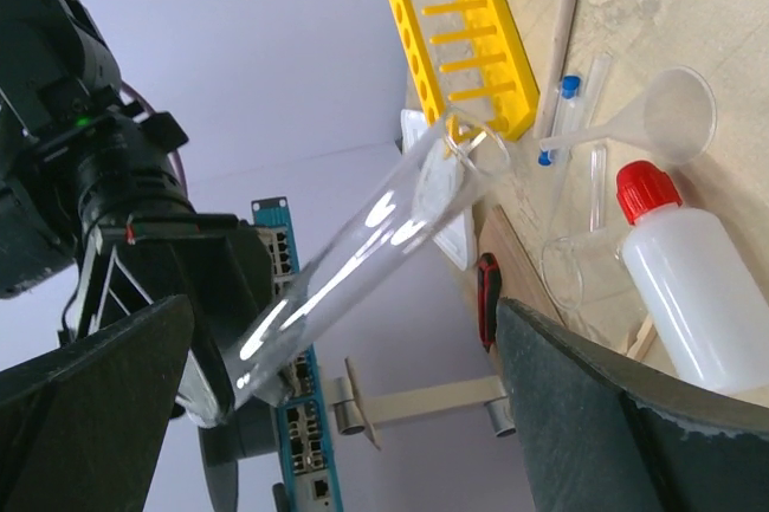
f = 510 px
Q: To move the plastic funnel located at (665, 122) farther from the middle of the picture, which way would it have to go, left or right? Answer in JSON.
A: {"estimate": "right"}
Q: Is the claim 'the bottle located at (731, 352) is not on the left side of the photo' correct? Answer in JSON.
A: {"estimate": "yes"}
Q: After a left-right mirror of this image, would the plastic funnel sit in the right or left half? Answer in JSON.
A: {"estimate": "left"}
